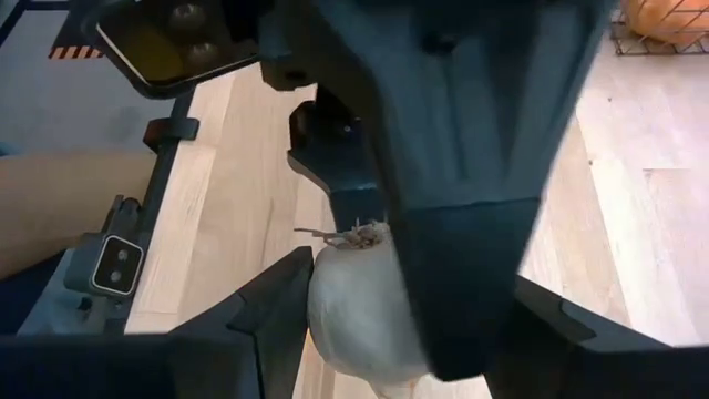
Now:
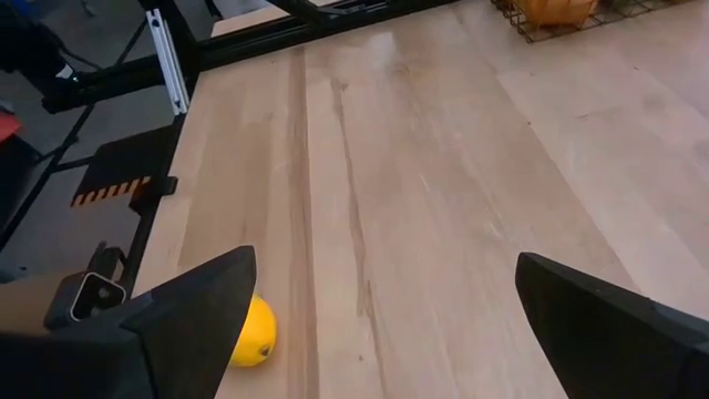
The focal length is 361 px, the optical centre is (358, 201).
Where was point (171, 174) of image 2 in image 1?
[191, 115]
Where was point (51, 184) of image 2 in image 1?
[24, 24]
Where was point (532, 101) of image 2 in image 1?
[601, 136]
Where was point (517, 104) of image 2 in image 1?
[585, 135]
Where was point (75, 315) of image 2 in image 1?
[97, 282]
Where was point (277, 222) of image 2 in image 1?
[307, 209]
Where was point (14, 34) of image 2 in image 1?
out of view
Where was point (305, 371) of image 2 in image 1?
[321, 380]
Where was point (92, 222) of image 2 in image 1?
[75, 83]
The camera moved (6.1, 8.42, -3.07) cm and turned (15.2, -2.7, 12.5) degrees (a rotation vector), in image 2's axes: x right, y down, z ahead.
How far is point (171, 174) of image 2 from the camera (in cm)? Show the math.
Same point in image 1: (191, 115)
Lens distortion: small
With the camera's turn undone = (191, 115) rotated by (-15.2, 2.7, -12.5) degrees = (210, 247)
Parallax in y = 247 - 174 = 73 px
Pixels from centre = 247 - 201 = 46 px
Depth = (focal length · move down - pixels from centre · move ahead) / parallax = (361 · 8.42 - 46 · (-3.07)) / 73 = (3039.62 - (-141.22)) / 73 = 3180.84 / 73 = 43.6 cm
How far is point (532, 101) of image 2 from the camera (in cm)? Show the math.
Same point in image 1: (601, 136)
Lens distortion: small
With the camera's turn undone = (601, 136) rotated by (-15.2, 2.7, -12.5) degrees = (609, 178)
Parallax in x = 609 - 532 = 77 px
Pixels from centre = 609 - 358 = 251 px
Depth = (focal length · move right - pixels from centre · move ahead) / parallax = (361 · 6.1 - 251 · (-3.07)) / 77 = (2202.1 - (-770.57)) / 77 = 2972.67 / 77 = 38.6 cm
